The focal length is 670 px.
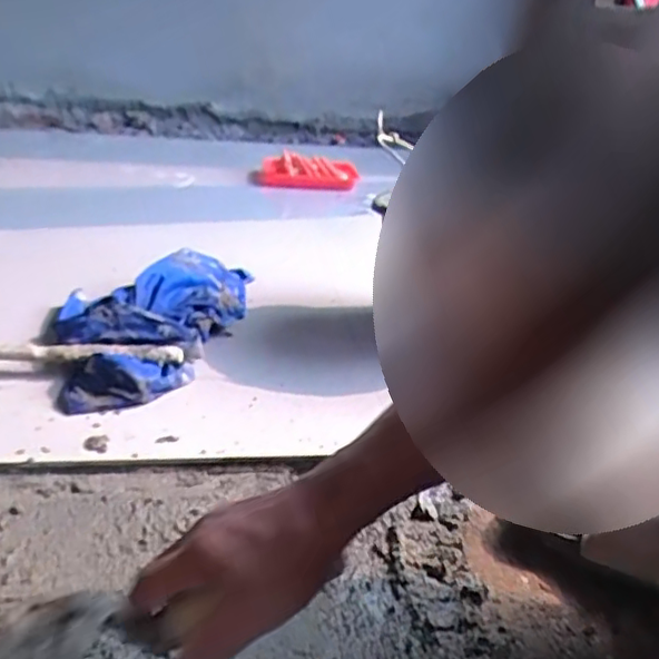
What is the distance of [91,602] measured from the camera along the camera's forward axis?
34.3cm

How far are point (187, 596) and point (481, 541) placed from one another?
36.7cm

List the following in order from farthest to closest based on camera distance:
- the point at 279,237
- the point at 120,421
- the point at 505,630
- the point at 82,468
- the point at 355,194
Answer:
the point at 355,194 → the point at 279,237 → the point at 120,421 → the point at 82,468 → the point at 505,630

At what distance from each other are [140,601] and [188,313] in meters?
0.575

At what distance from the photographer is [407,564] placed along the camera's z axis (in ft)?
1.926

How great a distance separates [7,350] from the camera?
786 millimetres

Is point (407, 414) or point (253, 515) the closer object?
point (253, 515)

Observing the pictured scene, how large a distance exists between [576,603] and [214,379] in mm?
467

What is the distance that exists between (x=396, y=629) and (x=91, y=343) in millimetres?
495

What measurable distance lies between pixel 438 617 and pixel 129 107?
213.6 centimetres

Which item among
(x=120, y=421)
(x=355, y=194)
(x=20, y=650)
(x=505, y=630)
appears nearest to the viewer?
(x=20, y=650)

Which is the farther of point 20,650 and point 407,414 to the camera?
point 407,414

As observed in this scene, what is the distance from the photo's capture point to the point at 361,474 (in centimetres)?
37.8

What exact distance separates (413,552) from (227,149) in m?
1.802

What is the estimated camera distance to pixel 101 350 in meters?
0.802

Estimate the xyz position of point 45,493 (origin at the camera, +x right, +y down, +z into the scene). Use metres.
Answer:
(-0.271, 0.156, 0.635)

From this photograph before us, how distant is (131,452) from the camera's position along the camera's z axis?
2.252ft

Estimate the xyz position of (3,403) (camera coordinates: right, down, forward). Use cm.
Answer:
(-36.6, 8.3, 75.1)

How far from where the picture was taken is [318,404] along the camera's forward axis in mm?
794

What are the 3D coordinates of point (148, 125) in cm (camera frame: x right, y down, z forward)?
(-60.8, -68.7, 224.4)

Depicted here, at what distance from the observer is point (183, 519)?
619 millimetres

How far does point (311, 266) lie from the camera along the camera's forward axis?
155.6 cm

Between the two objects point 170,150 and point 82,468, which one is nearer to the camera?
point 82,468
